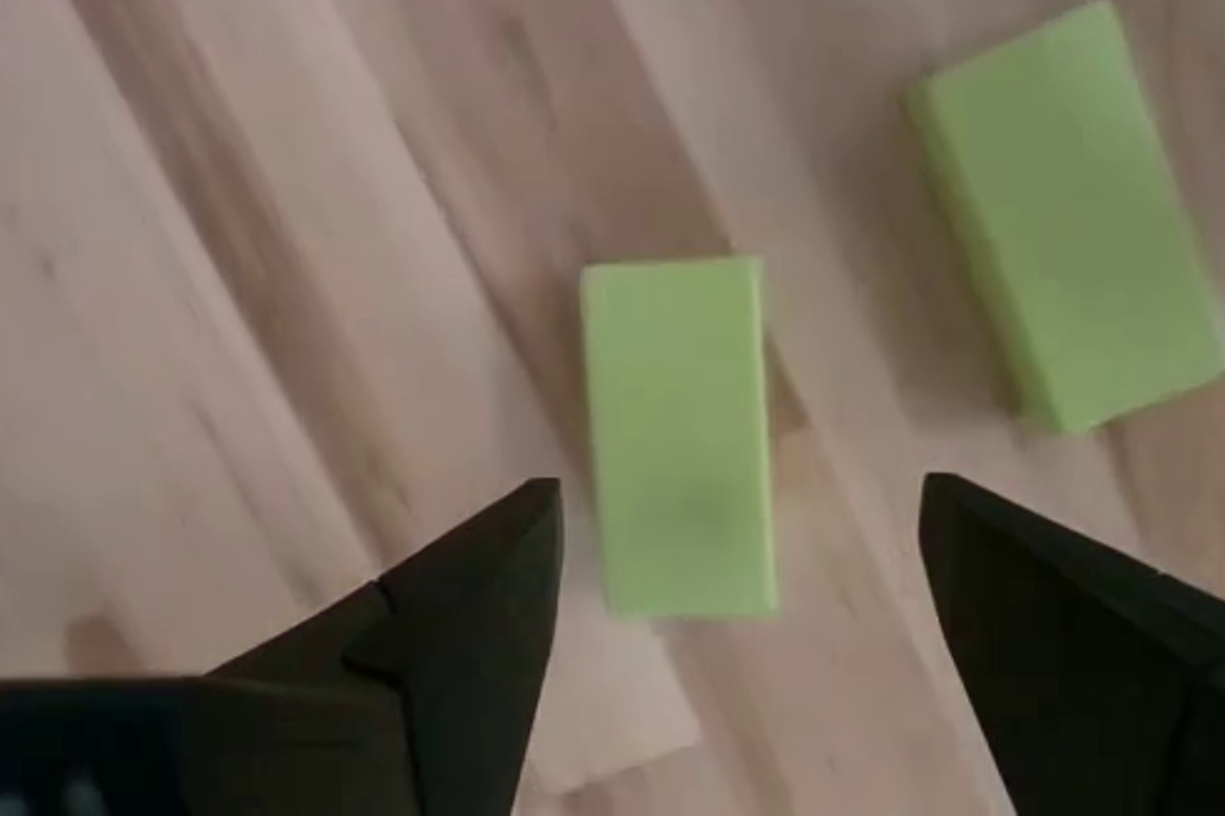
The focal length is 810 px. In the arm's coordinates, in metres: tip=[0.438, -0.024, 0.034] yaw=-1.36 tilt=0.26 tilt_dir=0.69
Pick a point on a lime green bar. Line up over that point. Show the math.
Lime green bar: pixel (678, 429)
Going straight down, the gripper lands at: (760, 456)
Offset right in the picture: about -0.014 m
Offset up in the picture: about 0.005 m
Picture right, in the arm's axes = (cos(yaw), sin(yaw)) = (cos(-1.36), sin(-1.36)) = (0.209, -0.978)
Picture up, in the arm's axes = (-sin(yaw), cos(yaw)) = (0.978, 0.209)
Move = offset right * picture right + offset up * picture up = -0.014 * (0.209, -0.978) + 0.005 * (0.978, 0.209) = (0.002, 0.015) m
Goal = tip + move = (0.438, -0.024) + (0.002, 0.015) = (0.440, -0.009) m
Distance to move = sqrt(0.002^2 + 0.015^2) = 0.015 m
Lined up before the move (within 0.02 m)? 0.015 < 0.02, so yes
